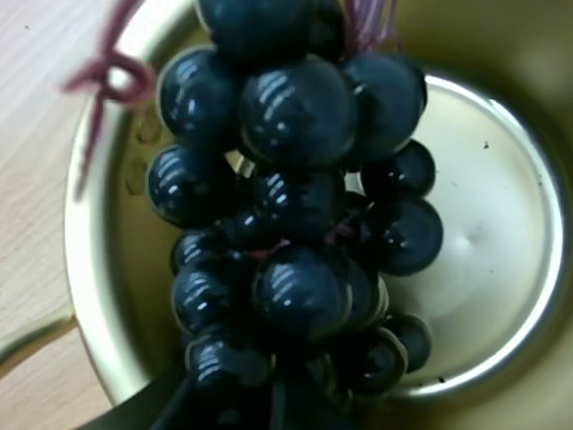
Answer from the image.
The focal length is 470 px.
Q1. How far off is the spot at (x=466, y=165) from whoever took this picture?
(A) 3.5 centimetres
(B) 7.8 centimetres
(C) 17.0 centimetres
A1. (C)

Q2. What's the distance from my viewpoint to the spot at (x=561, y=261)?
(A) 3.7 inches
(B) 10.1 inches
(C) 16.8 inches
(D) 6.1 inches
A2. (D)

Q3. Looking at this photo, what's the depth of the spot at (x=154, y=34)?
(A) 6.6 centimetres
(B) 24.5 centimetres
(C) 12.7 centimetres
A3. (C)

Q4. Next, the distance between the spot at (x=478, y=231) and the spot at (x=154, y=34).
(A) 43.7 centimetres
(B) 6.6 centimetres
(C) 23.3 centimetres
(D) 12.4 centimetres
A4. (D)

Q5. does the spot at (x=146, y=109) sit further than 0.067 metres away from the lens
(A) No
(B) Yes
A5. (B)

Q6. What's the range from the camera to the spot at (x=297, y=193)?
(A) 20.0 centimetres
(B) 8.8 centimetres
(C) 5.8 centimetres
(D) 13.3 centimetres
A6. (B)

